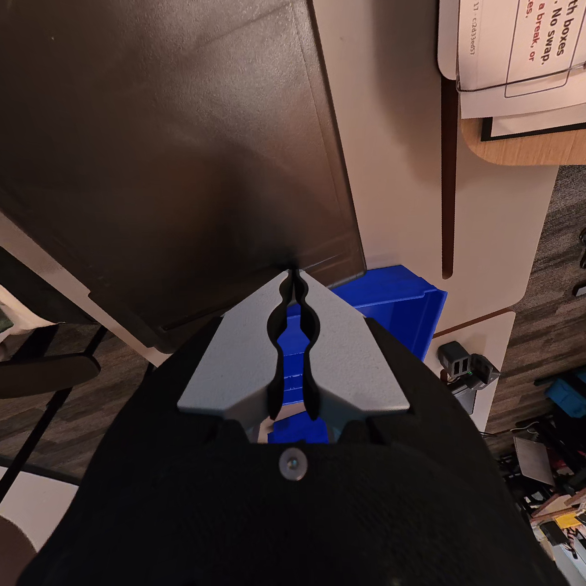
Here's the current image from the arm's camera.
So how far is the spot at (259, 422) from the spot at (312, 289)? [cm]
Just about 5.8 centimeters.
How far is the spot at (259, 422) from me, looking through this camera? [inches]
Close to 3.0 inches.
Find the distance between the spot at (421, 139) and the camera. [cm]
The spot at (421, 139) sits about 31.9 centimeters away.
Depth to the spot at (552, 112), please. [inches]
About 7.4 inches from the camera.
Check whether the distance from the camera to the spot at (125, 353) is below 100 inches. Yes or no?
yes
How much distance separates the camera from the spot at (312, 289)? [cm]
I'd say 11.2 centimeters.
